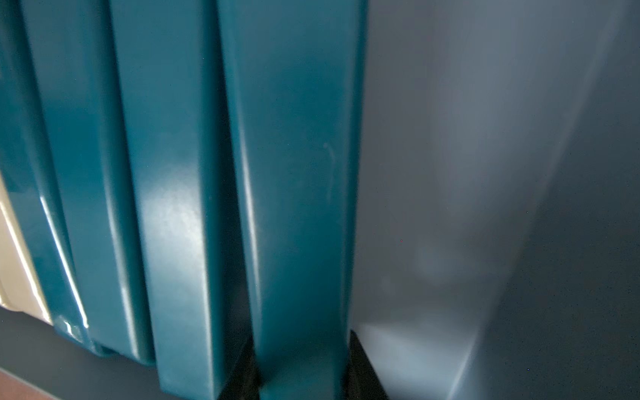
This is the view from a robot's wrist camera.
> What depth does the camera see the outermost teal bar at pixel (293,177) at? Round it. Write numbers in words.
Six centimetres
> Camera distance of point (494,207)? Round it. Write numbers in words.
Eight centimetres
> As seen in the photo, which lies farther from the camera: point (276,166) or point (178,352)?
Point (178,352)
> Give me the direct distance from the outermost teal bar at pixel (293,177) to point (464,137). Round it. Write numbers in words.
Six centimetres
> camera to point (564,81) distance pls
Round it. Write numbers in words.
Seven centimetres
